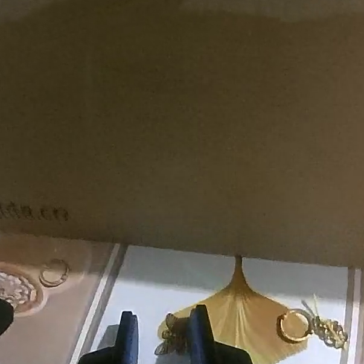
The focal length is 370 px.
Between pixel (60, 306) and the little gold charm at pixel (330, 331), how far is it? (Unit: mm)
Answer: About 101 mm, straight-line.
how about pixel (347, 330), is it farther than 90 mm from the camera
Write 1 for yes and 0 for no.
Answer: 1
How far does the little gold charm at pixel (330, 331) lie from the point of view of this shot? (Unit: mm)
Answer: It's about 115 mm away.
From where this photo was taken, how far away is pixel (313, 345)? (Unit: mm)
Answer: Estimated at 113 mm.
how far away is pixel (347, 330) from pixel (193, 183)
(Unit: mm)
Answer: About 76 mm, straight-line.
